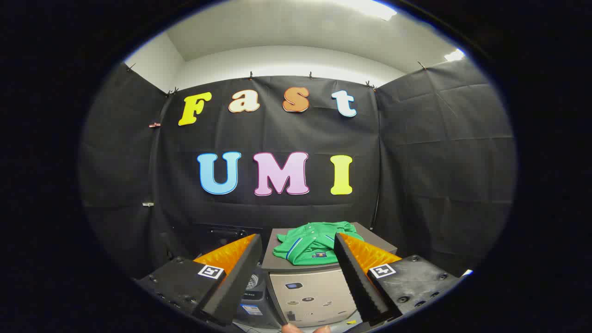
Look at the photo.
what is distance of the green shirt near (312, 244) to the camera
Give it in cm.
40
Measure point (298, 103) to the green shirt near (312, 244), straight line. Give it in cm.
103
Distance of point (381, 95) from the lens? Give it in cm.
100
In this picture, how far from the camera is point (316, 228)? Give it in cm.
49
what is distance of point (319, 114) to the camera
Give it in cm.
102
Work out how far point (298, 103) is from the camera's viewpoint. Give it in cm.
101
From this vantage point, how far off is point (266, 216)? Give it in cm.
93
